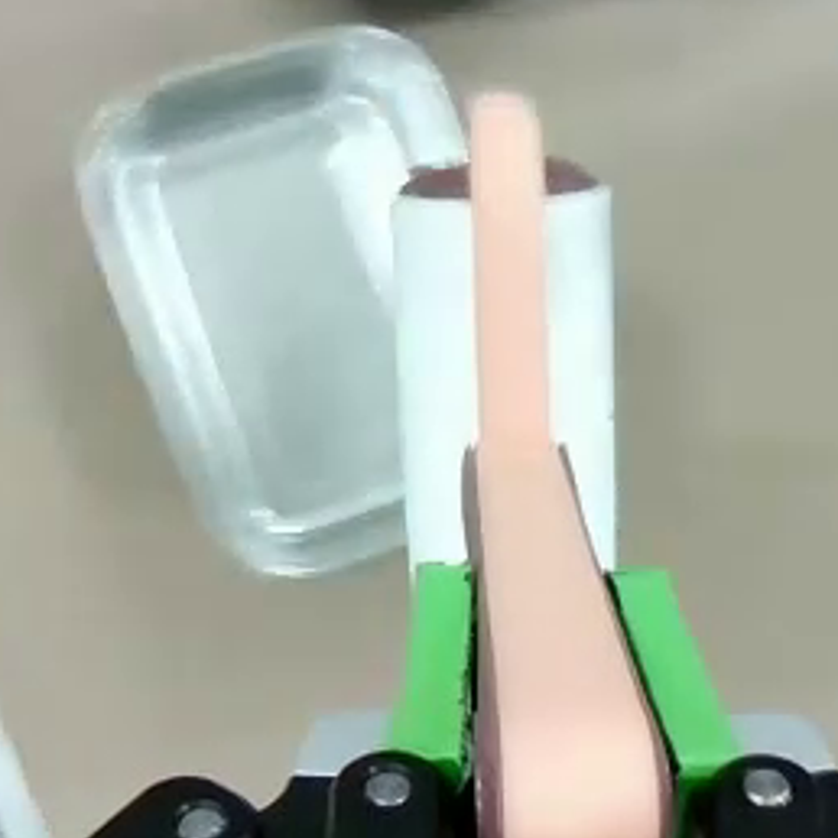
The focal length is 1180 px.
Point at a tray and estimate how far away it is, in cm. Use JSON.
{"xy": [238, 186], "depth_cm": 45.6}
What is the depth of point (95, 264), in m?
0.437
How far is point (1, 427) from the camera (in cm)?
42.0
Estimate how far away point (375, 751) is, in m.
0.109
